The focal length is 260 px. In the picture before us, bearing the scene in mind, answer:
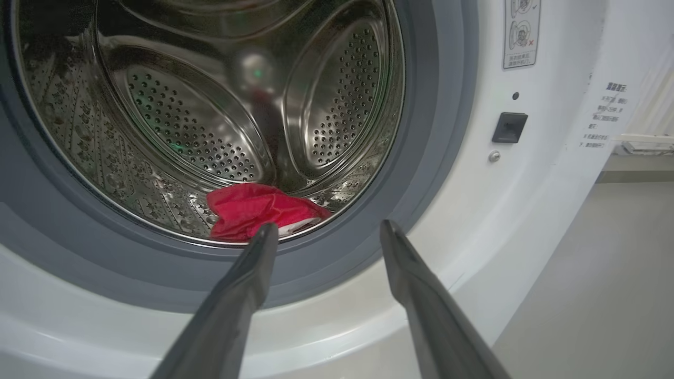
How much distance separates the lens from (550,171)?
0.189 metres

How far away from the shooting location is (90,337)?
0.677 feet

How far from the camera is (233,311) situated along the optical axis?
0.070 meters

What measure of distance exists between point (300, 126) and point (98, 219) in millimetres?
352

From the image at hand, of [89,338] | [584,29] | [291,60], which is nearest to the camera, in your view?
[584,29]

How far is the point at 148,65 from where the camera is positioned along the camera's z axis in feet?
1.358

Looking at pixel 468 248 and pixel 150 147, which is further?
pixel 150 147

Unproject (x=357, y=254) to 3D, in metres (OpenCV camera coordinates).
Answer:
(0.017, 0.044, 0.217)

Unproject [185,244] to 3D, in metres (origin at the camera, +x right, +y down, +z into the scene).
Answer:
(-0.153, 0.043, 0.258)

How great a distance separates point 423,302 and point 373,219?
15.0 centimetres

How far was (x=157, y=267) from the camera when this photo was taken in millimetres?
213

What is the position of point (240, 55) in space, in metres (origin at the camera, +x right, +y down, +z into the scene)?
(-0.162, -0.247, 0.425)

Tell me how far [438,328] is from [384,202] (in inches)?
6.12

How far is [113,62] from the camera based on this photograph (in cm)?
40.0

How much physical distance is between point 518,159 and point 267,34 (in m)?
0.409

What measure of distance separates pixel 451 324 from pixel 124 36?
562mm

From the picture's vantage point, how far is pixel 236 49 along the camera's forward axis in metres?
0.420

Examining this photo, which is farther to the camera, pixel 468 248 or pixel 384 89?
pixel 384 89

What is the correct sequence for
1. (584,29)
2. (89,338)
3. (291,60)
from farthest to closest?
(291,60)
(89,338)
(584,29)

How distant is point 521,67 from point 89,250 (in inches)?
12.79

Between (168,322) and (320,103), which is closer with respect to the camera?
(168,322)

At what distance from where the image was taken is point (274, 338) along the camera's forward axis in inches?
9.91

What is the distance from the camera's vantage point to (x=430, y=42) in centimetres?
14.9
